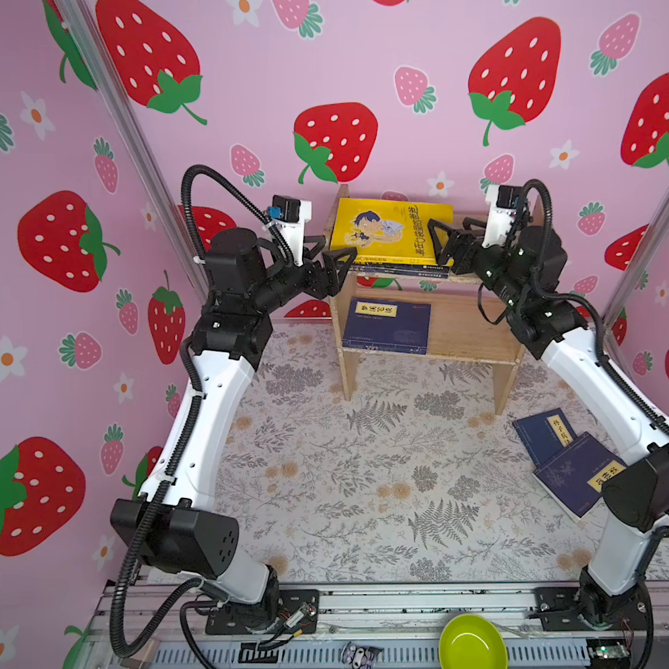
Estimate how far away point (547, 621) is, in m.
0.742
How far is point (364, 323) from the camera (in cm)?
90.7
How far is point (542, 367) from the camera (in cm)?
113.4
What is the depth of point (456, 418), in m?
1.031
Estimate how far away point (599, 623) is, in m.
0.674
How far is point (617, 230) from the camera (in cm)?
105.9
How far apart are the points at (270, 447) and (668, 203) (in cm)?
111.4
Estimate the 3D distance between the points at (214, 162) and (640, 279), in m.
1.131
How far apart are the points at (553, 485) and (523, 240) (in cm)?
58.7
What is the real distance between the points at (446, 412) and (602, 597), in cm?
50.0
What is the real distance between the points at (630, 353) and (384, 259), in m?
0.869
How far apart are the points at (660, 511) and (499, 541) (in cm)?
40.1
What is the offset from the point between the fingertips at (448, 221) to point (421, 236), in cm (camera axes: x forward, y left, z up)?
0.6, 4.6, -2.4
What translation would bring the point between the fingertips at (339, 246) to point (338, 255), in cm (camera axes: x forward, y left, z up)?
-6.6, -0.7, -3.2
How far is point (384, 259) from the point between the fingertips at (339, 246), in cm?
7.9
